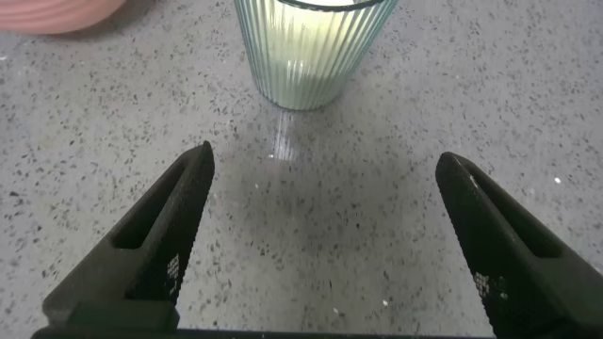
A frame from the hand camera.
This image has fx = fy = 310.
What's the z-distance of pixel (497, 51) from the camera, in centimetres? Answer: It's 24.4 centimetres away.
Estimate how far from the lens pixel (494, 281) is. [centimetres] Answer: Looks like 8.5 centimetres.
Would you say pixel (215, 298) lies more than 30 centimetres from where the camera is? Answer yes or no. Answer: no
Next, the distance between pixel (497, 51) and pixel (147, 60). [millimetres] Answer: Roughly 270 millimetres.
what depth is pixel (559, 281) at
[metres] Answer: It's roughly 0.068 metres from the lens.
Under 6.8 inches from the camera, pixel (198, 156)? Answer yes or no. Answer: yes
